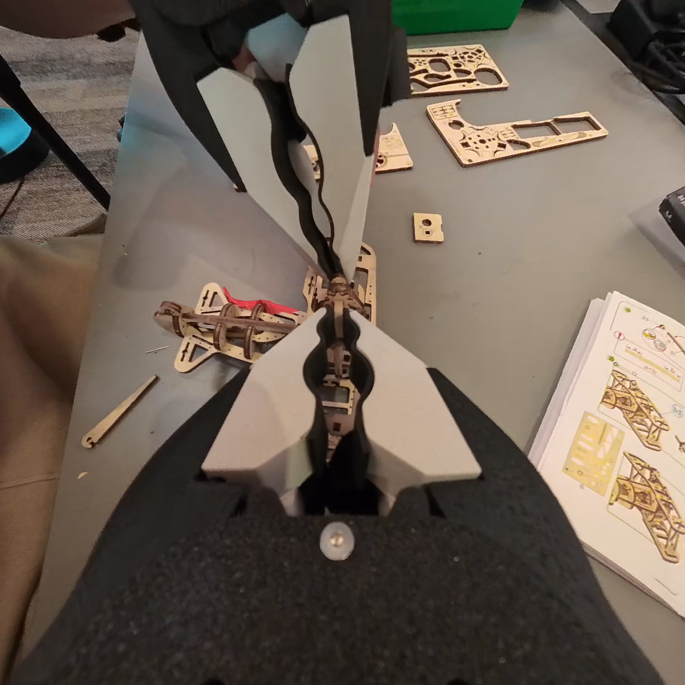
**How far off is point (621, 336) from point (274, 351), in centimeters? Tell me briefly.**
The actual distance between point (274, 351) and point (621, 336) is close to 22.8 cm.

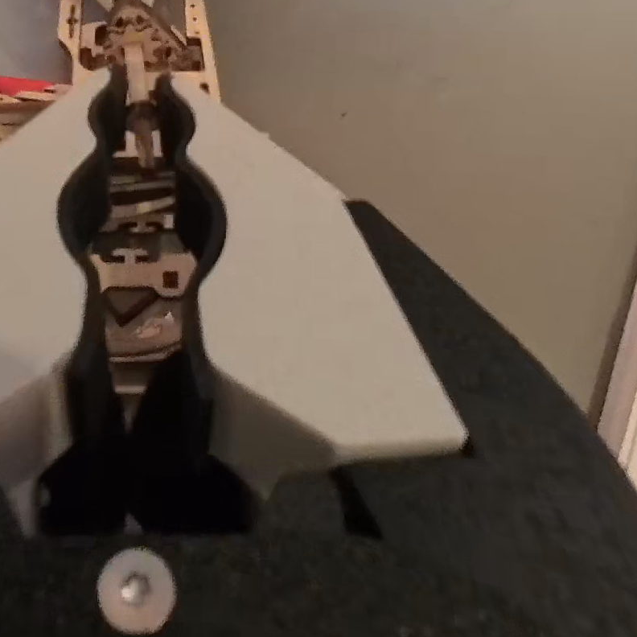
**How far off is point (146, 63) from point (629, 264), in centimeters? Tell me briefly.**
The actual distance between point (629, 264) and point (146, 63) is close to 15.1 cm.

